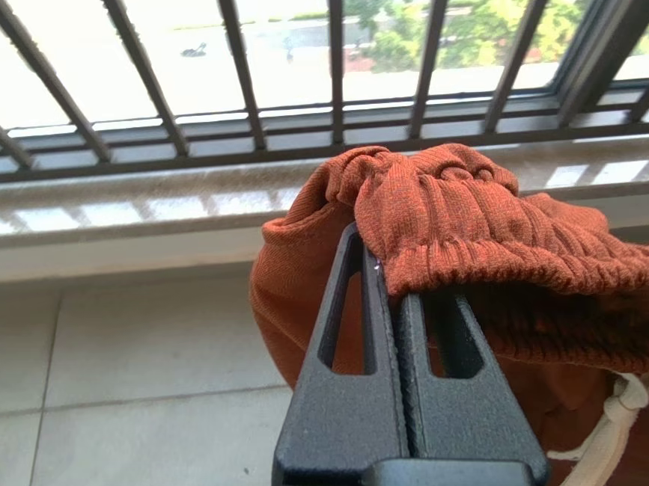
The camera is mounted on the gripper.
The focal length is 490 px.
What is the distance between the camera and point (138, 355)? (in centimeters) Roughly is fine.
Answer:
105 centimeters
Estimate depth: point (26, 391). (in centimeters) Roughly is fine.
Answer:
102 centimeters
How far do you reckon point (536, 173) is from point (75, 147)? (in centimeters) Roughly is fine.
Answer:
81 centimeters
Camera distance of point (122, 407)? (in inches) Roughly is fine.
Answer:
39 inches
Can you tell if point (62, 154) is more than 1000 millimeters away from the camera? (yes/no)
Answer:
no
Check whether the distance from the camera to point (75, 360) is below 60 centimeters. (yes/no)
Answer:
no
